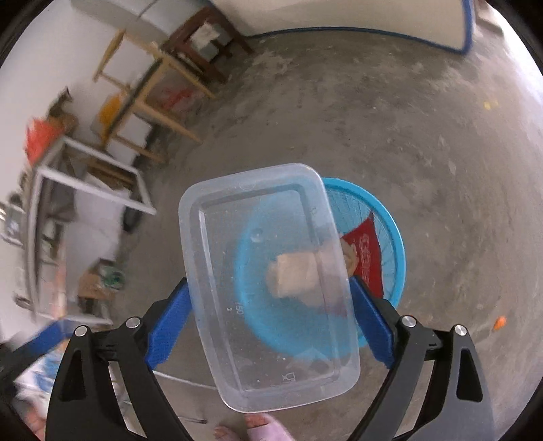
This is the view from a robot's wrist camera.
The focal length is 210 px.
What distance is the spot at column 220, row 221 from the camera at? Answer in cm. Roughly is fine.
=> The camera is 10 cm from the spot at column 220, row 221.
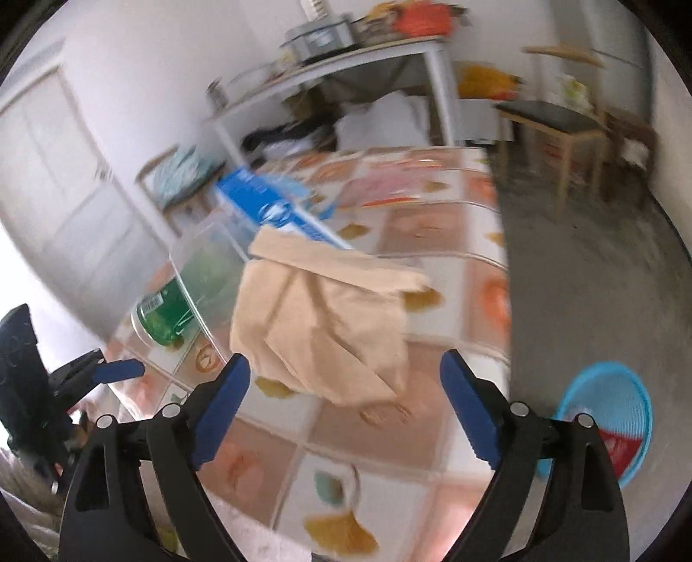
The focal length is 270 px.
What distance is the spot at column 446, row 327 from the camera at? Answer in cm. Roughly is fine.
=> The camera is 20 cm from the spot at column 446, row 327.
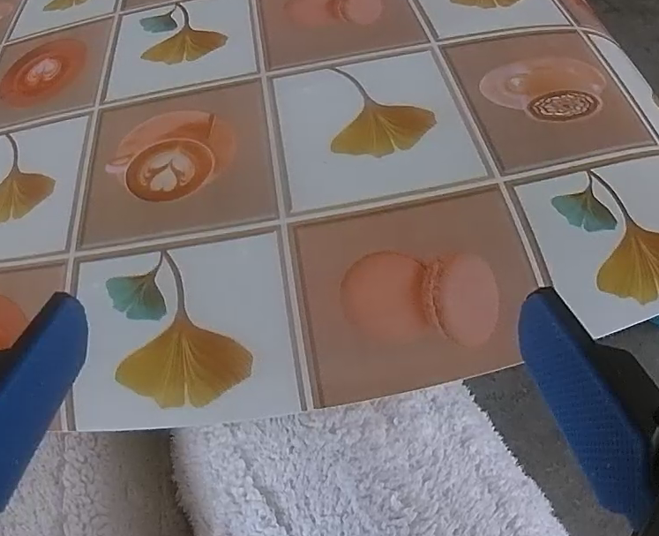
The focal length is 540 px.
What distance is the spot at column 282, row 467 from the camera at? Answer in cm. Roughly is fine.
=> The camera is 22 cm from the spot at column 282, row 467.
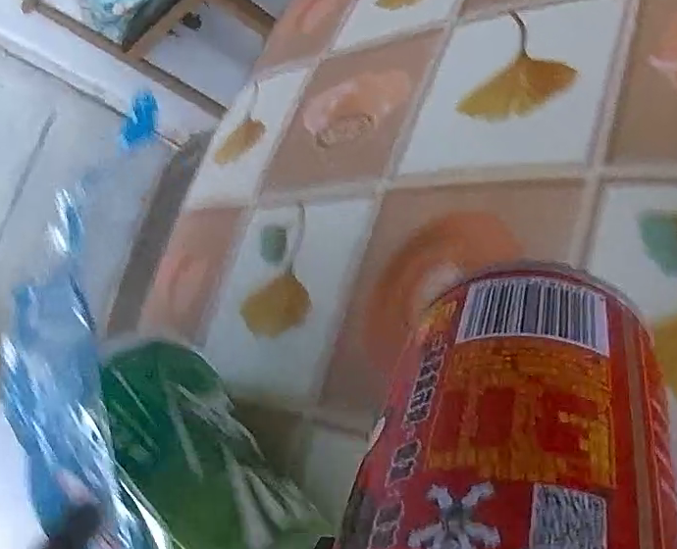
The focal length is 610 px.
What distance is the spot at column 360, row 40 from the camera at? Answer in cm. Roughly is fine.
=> The camera is 33 cm from the spot at column 360, row 40.
